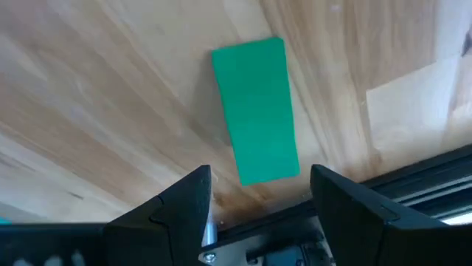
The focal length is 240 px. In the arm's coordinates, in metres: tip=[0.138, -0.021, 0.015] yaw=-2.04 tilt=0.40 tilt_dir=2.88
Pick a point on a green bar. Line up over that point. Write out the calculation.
Green bar: at (257, 111)
Going straight down, the gripper lands at: (260, 156)
Gap right in the picture: about -0.002 m
Gap up in the picture: about 0.022 m
Picture right, in the arm's axes = (cos(yaw), sin(yaw)) = (cos(-2.04), sin(-2.04)) = (-0.452, -0.892)
Picture up, in the arm's axes = (-sin(yaw), cos(yaw)) = (0.892, -0.452)
Move = gap right * picture right + gap up * picture up = -0.002 * (-0.452, -0.892) + 0.022 * (0.892, -0.452) = (0.021, -0.008) m
Target = tip + move = (0.138, -0.021) + (0.021, -0.008) = (0.159, -0.029) m
Length of the move = sqrt(0.021^2 + (-0.008)^2) = 0.022 m
Lined up before moving (within 0.02 m)? 0.022 >= 0.02, so no
